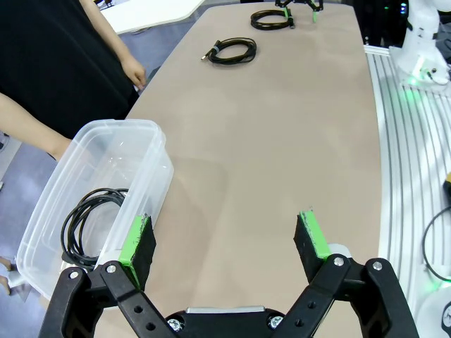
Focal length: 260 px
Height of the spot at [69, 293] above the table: 31.1 centimetres
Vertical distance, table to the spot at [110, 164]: 1.9 centimetres
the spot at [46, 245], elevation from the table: 6.6 centimetres
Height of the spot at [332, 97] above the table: 0.0 centimetres
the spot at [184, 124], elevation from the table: 0.0 centimetres
